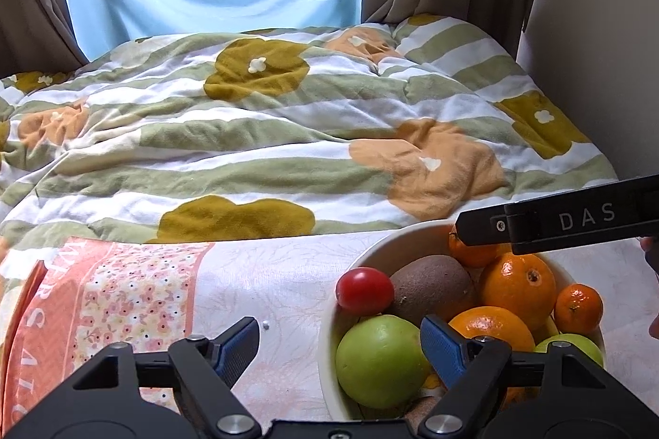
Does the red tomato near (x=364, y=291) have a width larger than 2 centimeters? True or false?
true
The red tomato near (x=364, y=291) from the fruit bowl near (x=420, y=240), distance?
7.2 centimeters
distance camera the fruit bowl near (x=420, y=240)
24.5 centimeters
